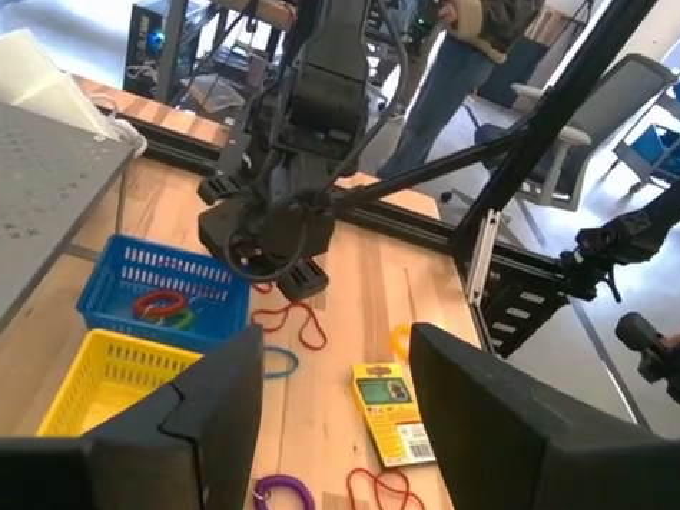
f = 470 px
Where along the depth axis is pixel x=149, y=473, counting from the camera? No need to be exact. Maybe 0.04m.
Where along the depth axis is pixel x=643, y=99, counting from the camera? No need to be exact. Maybe 2.25m.
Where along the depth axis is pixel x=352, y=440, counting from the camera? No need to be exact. Maybe 0.47m.
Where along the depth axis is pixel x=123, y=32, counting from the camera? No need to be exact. Maybe 2.99m.
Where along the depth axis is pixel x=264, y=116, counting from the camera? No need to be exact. Maybe 0.65m.
